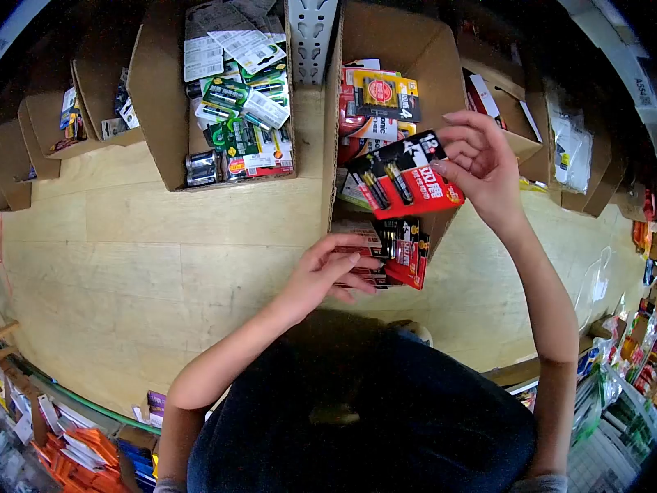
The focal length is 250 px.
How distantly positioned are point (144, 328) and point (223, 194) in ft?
1.218

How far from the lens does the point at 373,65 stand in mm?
354

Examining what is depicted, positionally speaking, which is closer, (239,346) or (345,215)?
(239,346)

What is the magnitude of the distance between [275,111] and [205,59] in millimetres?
175

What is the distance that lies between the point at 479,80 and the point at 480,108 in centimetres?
5.7

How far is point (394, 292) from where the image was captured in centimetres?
48.2

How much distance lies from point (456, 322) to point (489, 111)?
0.472 meters

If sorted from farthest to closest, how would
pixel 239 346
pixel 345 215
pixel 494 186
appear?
pixel 345 215, pixel 239 346, pixel 494 186

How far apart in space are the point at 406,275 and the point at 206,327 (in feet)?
1.317

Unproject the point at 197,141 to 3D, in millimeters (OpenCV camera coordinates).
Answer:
(-241, -198, 396)

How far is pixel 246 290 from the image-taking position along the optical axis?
470 millimetres

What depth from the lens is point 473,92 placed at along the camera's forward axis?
34.4 centimetres

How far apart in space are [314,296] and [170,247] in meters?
0.353

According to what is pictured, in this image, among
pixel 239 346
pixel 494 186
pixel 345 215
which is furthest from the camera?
pixel 345 215

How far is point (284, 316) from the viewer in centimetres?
24.4

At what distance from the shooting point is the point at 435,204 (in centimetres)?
24.8

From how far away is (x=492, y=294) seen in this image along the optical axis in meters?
0.550

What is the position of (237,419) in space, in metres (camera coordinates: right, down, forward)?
(-0.205, 0.398, 0.454)

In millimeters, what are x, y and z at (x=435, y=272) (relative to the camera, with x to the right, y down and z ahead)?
(223, 51, 491)

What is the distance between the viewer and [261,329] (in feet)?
0.802

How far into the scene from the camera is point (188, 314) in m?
0.452
